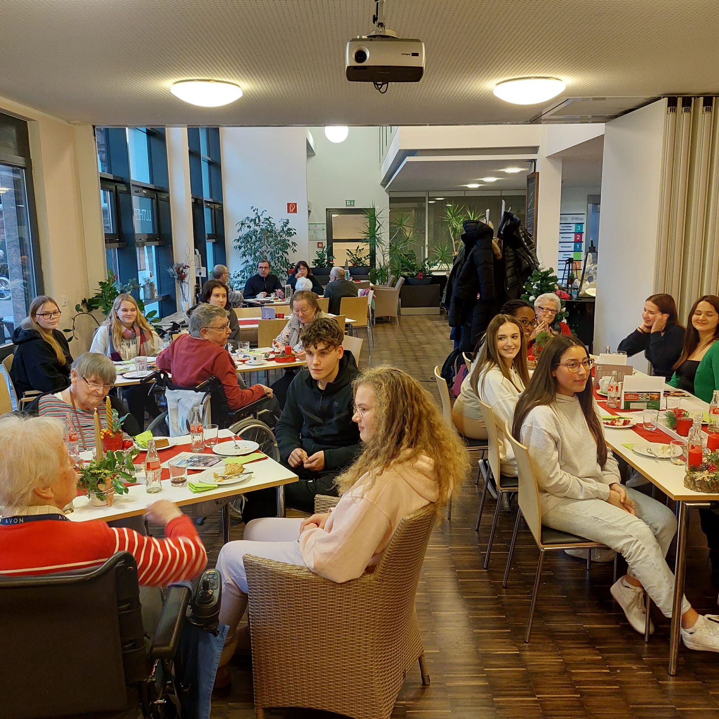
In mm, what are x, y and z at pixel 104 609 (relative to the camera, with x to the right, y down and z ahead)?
(-627, 616, 1671)

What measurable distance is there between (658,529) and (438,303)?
13321 millimetres

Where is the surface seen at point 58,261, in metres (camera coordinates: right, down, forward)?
(-3.11, -1.01, 7.01)

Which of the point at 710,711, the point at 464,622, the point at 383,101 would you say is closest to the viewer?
the point at 710,711

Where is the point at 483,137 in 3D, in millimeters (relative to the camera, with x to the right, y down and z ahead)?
(2023, -3616, 11077)

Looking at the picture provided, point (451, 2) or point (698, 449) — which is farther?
point (451, 2)

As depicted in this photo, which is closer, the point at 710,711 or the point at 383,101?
the point at 710,711

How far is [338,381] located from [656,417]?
1.74 meters

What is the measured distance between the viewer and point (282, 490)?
10.5 ft

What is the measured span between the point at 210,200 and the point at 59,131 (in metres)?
6.84

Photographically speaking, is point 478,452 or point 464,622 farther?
point 478,452

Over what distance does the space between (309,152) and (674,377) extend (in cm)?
1549

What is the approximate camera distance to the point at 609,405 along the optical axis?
420cm

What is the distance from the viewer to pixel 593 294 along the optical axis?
9601mm

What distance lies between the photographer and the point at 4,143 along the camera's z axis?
6.07 meters

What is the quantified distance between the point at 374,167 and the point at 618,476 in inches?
671

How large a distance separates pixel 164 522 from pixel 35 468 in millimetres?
529

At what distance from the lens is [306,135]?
16.0 meters

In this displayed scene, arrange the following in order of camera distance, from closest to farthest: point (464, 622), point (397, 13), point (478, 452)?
1. point (464, 622)
2. point (397, 13)
3. point (478, 452)

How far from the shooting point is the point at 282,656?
241cm

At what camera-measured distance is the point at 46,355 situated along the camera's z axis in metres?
5.25

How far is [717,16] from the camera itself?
156 inches

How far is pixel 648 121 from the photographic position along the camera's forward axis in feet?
21.7
